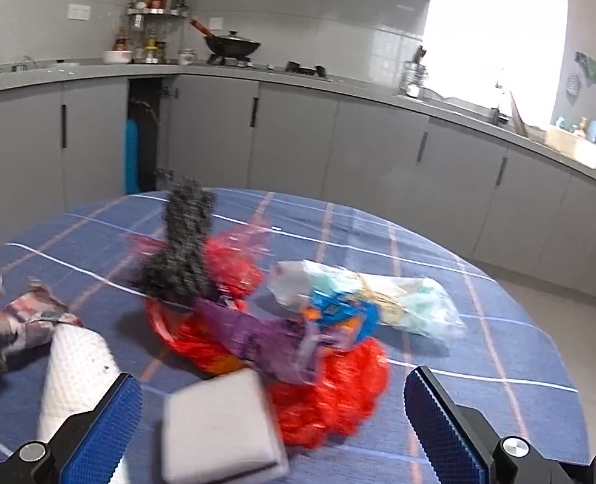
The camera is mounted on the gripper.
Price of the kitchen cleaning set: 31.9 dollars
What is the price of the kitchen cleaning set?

31.9 dollars

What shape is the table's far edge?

Curved, like a round table

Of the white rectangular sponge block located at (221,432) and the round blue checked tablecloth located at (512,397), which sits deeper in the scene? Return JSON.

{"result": "round blue checked tablecloth"}

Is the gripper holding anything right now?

No, the gripper's jaws are open and nothing is held between them.

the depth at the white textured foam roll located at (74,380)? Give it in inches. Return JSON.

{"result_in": 6.2}

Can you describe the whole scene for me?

A round table with a blue checked cloth holds a pile of crumpled items, including red, purple and pale plastic, a dark grey bundle and some white objects. Behind it is a kitchen with grey cabinets, a long counter, a wok on the stove and a bright window. The two blue-padded jaws of a gripper show at the bottom of the view.

